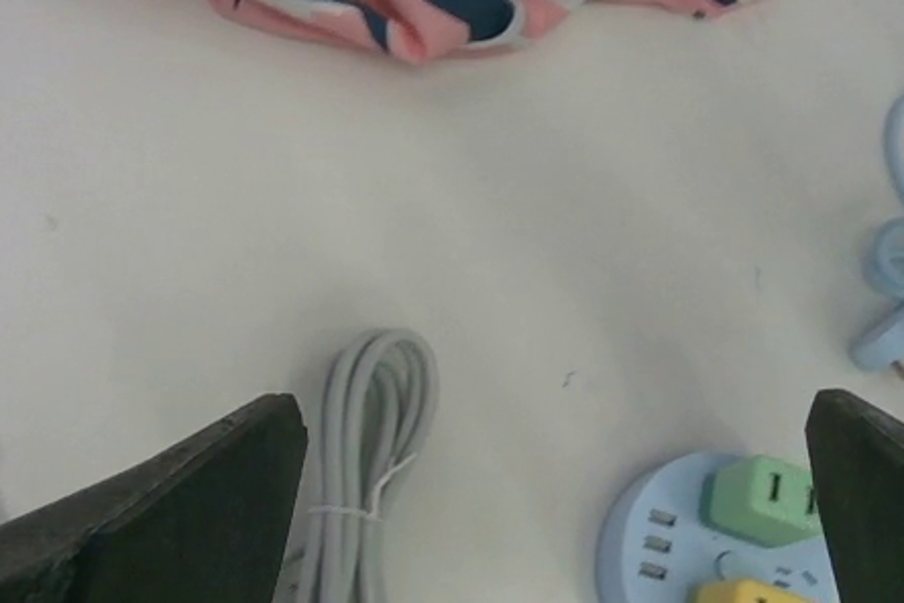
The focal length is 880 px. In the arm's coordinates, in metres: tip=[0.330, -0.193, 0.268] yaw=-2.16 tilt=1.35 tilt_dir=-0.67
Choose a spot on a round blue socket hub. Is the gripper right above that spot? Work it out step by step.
Round blue socket hub: pixel (662, 557)
Where the gripper would land: (373, 591)
Error right in the image ≈ 0.123 m
Error up in the image ≈ 0.019 m
Image right, in the arm's axes = (cos(yaw), sin(yaw)) = (cos(-2.16), sin(-2.16)) = (-0.556, -0.831)
Image up, in the arm's axes = (-sin(yaw), cos(yaw)) = (0.831, -0.556)
Move = error right · image right + error up · image up = 0.123 · (-0.556, -0.831) + 0.019 · (0.831, -0.556) = (-0.053, -0.113) m
Target = tip + move = (0.330, -0.193) + (-0.053, -0.113) = (0.277, -0.306) m
Distance to move = √((-0.053)² + (-0.113)²) = 0.125 m
Lined up (within 0.02 m)? 0.125 ≥ 0.02, so no
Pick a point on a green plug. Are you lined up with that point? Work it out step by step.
Green plug: pixel (758, 502)
Where the gripper would land: (373, 591)
Error right in the image ≈ 0.147 m
Error up in the image ≈ 0.033 m
Image right, in the arm's axes = (cos(yaw), sin(yaw)) = (cos(-2.16), sin(-2.16)) = (-0.556, -0.831)
Image up, in the arm's axes = (-sin(yaw), cos(yaw)) = (0.831, -0.556)
Move = error right · image right + error up · image up = 0.147 · (-0.556, -0.831) + 0.033 · (0.831, -0.556) = (-0.054, -0.141) m
Target = tip + move = (0.330, -0.193) + (-0.054, -0.141) = (0.276, -0.334) m
Distance to move = √((-0.054)² + (-0.141)²) = 0.151 m
Lined up (within 0.02 m)? 0.151 ≥ 0.02, so no
